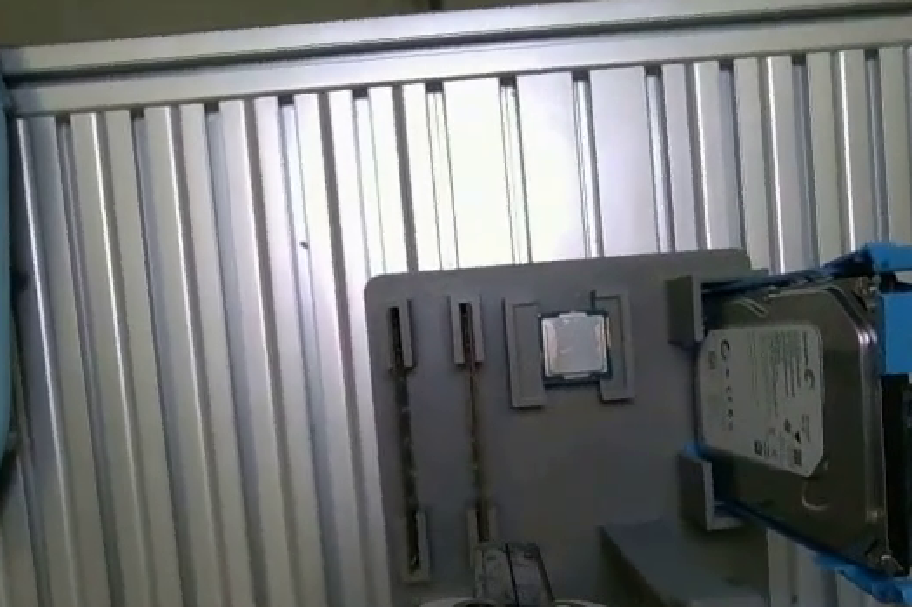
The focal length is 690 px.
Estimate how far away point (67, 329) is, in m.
0.368
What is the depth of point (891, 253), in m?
0.210
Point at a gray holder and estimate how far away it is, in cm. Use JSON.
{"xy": [594, 460], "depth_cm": 36.8}
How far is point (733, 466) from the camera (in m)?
0.323
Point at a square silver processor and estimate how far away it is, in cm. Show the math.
Pixel: (575, 346)
Endpoints: (574, 312), (574, 380)
Apparent size = 380 - 312 = 68 px
True size ~ 3.5 cm
Depth = focal length * true size / apparent size = 690 * 3.5 / 68 = 35.5 cm
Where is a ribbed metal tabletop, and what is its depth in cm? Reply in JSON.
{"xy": [248, 303], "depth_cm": 36.9}
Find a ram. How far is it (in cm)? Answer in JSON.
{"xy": [472, 444], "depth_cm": 36.4}
